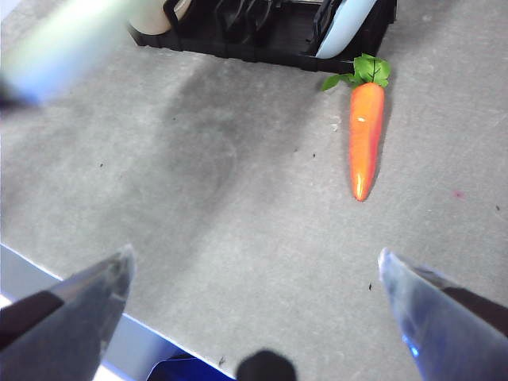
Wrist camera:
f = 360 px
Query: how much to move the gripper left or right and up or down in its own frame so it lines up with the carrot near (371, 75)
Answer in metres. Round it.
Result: Right: 0.13 metres; up: 0.04 metres.
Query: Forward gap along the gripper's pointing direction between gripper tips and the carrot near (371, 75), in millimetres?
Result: About 334 millimetres.
